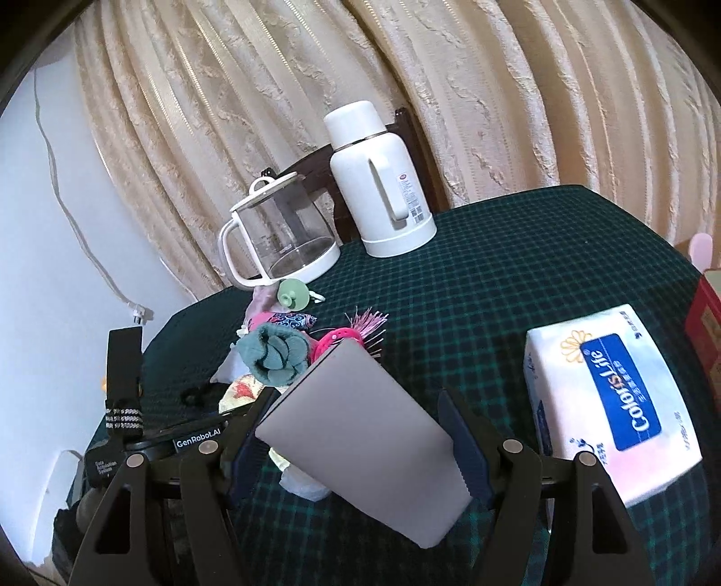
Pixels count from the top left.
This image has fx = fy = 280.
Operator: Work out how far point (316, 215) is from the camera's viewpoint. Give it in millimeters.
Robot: Estimated at 450 millimeters.
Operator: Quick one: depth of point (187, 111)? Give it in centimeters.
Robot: 42.0 centimeters or so.
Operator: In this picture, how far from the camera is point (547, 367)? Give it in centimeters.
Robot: 13.3 centimeters or so.
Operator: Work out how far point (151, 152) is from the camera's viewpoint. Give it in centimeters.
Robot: That's 48.7 centimeters.
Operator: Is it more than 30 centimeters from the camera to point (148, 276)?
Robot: yes
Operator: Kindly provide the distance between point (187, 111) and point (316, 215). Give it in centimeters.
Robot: About 46.1 centimeters apart.
